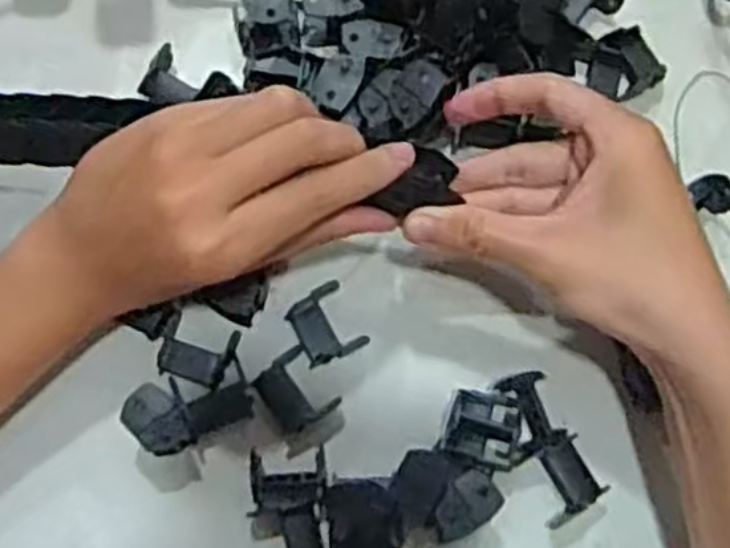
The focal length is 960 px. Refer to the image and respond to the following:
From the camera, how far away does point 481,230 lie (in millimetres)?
372

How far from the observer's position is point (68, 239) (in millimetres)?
356

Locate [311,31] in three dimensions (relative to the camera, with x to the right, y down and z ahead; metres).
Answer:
(-0.027, -0.123, 0.477)

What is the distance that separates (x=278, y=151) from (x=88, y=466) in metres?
0.176

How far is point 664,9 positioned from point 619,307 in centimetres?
21.6

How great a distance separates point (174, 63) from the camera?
471 mm

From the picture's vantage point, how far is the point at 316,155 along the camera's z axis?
34.2 centimetres

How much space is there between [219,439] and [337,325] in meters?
0.073

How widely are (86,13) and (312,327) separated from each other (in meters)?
0.205

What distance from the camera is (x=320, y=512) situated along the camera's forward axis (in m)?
0.407

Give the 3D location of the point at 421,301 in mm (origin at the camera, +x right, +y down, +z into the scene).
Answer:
(26, 12, 449)

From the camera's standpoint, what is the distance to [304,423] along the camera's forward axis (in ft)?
1.391

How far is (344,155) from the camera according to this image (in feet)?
1.146

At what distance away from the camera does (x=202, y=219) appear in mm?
328

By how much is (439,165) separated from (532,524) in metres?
0.161

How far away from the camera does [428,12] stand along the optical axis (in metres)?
0.441

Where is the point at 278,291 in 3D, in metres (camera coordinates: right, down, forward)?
(-0.040, 0.007, 0.444)

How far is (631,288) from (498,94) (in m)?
0.101
